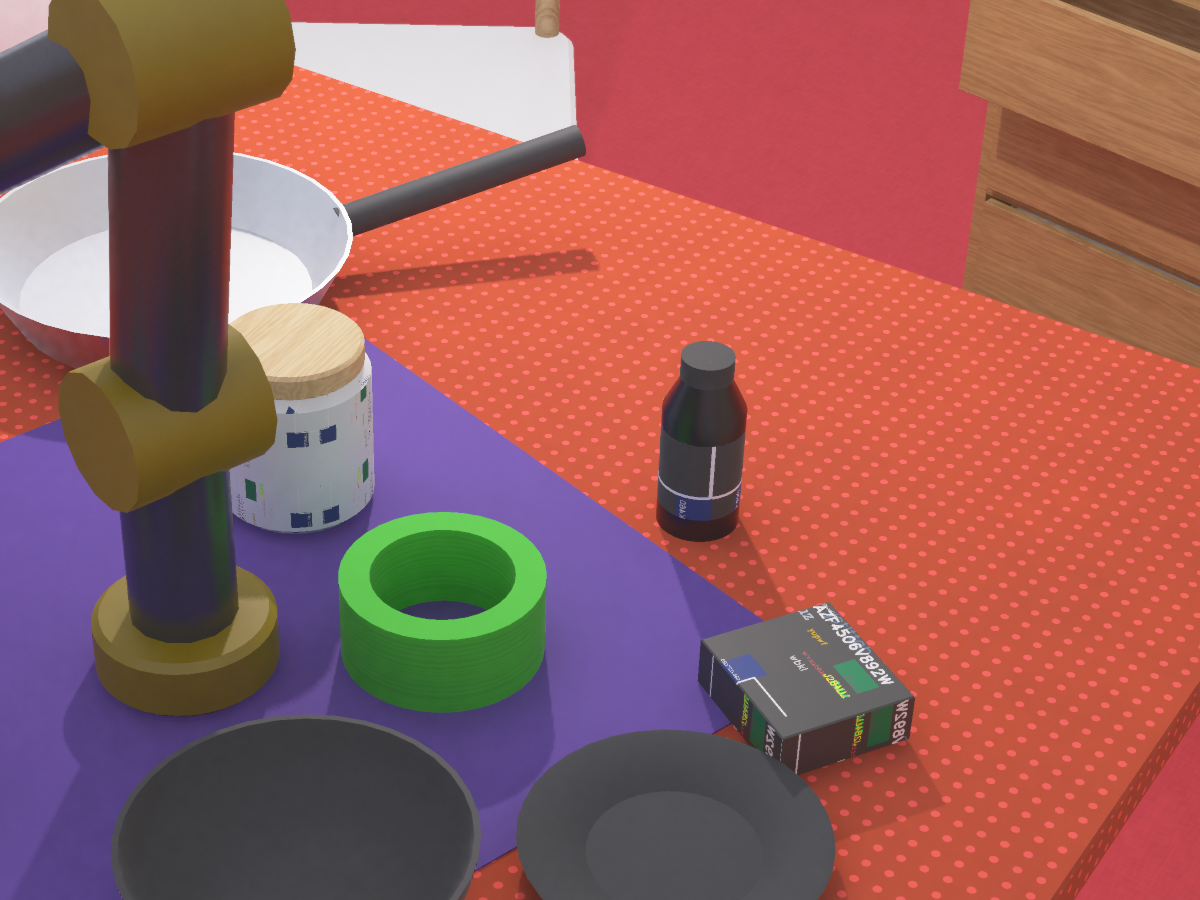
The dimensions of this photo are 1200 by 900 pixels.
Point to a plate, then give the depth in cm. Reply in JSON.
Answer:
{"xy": [674, 823], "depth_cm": 117.0}

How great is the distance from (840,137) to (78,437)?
253.5 centimetres

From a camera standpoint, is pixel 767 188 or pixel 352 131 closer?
pixel 352 131

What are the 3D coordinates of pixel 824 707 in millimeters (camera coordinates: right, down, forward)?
(112, 128, 1205)

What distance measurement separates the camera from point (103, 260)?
158.5cm

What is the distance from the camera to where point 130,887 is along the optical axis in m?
1.07

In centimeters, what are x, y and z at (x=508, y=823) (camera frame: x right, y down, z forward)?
(-4.4, 18.1, 117.2)

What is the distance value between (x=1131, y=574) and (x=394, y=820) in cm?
46.0

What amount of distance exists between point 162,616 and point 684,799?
10.88 inches

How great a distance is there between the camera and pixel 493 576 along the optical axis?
1.29 metres

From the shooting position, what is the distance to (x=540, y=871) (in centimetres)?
112.7

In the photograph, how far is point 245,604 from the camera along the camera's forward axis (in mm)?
1248

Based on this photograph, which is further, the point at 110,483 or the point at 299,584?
the point at 299,584

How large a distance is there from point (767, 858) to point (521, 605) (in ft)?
0.61

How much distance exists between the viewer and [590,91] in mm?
3682

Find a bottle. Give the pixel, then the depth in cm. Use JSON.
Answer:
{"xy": [702, 446], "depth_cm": 132.7}

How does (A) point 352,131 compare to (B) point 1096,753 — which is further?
(A) point 352,131

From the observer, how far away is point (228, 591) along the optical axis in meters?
1.22

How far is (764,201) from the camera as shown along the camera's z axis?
134.55 inches
